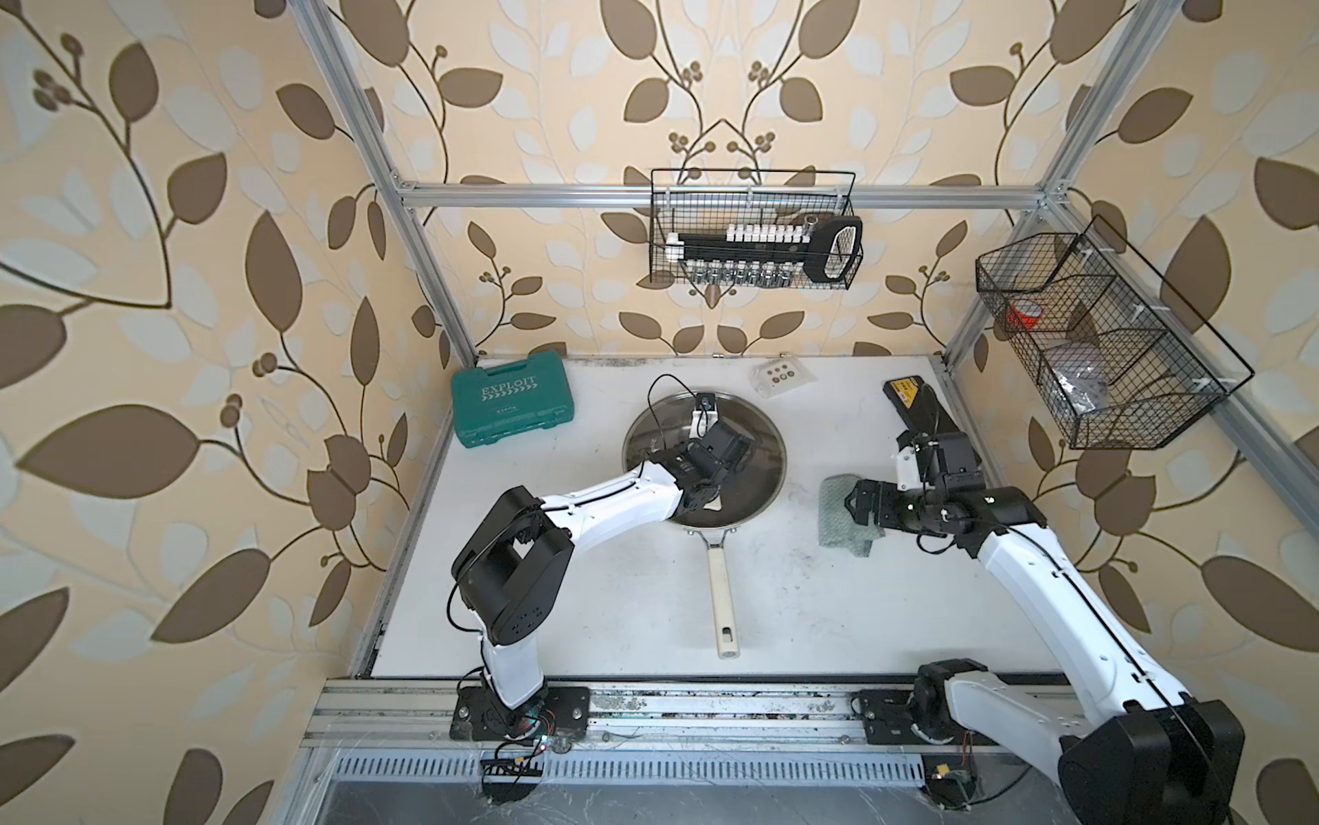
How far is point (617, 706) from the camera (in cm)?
76.3
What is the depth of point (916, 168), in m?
0.911
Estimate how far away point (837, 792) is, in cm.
70.0
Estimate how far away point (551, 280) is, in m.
1.091
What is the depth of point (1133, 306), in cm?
72.3
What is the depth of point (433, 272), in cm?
105.6
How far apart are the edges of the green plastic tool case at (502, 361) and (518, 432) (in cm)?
20.3
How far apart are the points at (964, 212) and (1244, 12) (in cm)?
39.4
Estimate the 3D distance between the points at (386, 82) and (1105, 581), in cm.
141.9
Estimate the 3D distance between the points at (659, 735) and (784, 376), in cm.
74.1
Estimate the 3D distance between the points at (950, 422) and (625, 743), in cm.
87.8
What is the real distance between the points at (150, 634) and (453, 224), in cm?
77.4
